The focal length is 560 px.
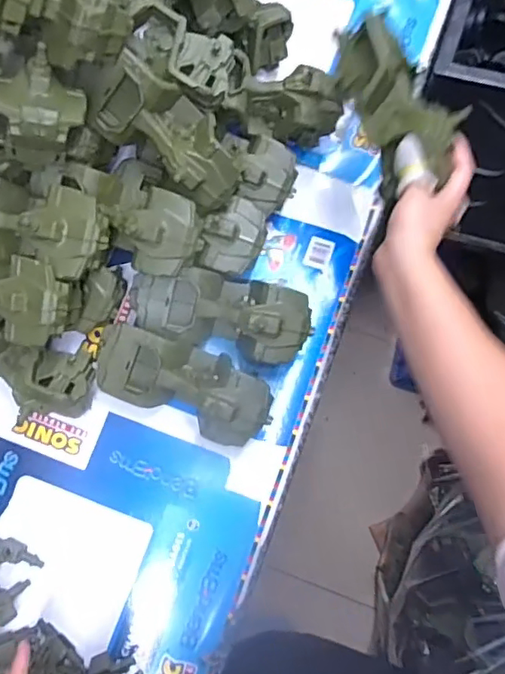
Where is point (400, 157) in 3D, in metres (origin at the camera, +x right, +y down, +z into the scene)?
(0.125, -0.154, 0.524)

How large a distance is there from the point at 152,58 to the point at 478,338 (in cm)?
39.6

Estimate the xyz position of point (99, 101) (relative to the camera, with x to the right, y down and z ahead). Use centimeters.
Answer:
(-14.6, -21.7, 52.9)

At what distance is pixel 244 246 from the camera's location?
593mm

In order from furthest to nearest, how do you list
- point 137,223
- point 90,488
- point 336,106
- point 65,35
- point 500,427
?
point 336,106
point 90,488
point 137,223
point 65,35
point 500,427

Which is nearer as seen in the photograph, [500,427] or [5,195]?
[500,427]

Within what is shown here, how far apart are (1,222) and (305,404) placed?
14.06 inches

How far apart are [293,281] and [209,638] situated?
1.296ft

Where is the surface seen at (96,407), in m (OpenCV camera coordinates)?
(-0.172, 0.078, 0.592)

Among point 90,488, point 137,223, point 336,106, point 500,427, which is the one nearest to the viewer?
point 500,427

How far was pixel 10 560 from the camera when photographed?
520 mm

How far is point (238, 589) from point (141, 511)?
127 millimetres

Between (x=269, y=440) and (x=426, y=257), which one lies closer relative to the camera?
(x=426, y=257)

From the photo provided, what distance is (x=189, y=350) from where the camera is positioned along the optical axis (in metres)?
0.577

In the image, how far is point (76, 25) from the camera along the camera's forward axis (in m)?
0.439

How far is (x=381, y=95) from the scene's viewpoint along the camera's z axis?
550 millimetres

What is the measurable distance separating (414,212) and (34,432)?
0.428 meters

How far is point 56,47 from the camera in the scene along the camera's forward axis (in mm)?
459

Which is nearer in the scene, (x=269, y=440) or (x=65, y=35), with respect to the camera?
(x=65, y=35)

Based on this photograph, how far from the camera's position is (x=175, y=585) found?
1.816ft

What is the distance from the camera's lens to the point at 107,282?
0.560m

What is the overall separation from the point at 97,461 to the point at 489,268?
80.7cm

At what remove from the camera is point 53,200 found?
0.489m
